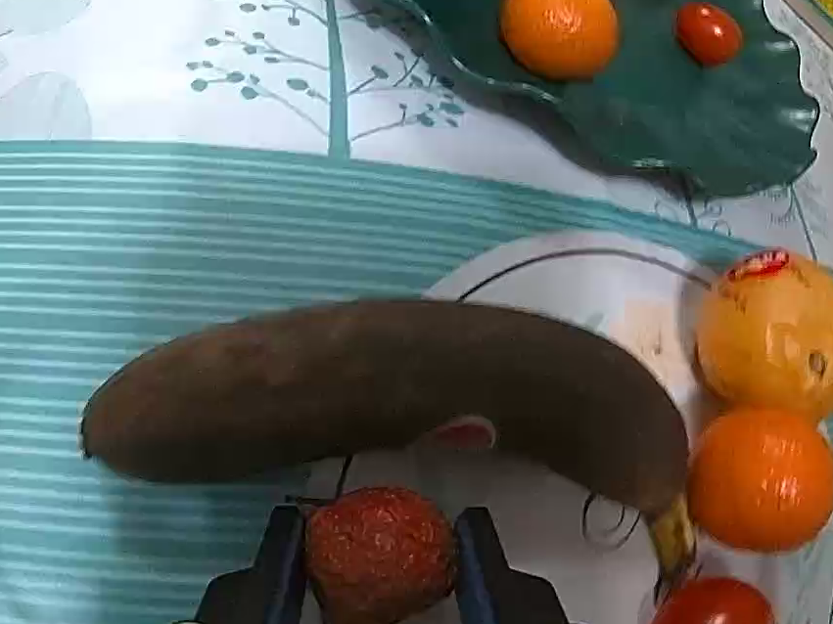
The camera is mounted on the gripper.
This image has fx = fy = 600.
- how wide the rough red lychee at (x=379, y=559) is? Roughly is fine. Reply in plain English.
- The rough red lychee at (x=379, y=559) is approximately 28mm in width.
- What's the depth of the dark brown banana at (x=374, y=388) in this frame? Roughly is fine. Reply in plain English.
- The estimated depth of the dark brown banana at (x=374, y=388) from the camera is 110mm.
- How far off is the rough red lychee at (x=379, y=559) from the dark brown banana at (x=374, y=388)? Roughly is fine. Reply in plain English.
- The Euclidean distance from the dark brown banana at (x=374, y=388) to the rough red lychee at (x=379, y=559) measures 31mm.
